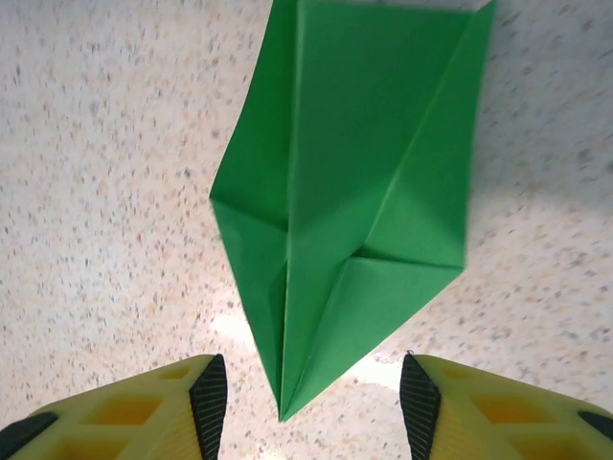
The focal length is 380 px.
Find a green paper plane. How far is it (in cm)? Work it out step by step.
Position in the image: (354, 192)
Endpoints: (211, 188), (465, 219)
Size in pixels = √((465 - 211)² + (219 - 188)²) = 256 px
Real size ≈ 9.8 cm
Depth = focal length · real size / size in pixels = 380 · 9.8 / 256 = 14.5 cm
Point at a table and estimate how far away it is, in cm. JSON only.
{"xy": [96, 144], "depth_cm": 21.9}
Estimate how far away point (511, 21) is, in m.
0.143
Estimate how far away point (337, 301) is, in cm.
17.1
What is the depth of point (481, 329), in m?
0.165
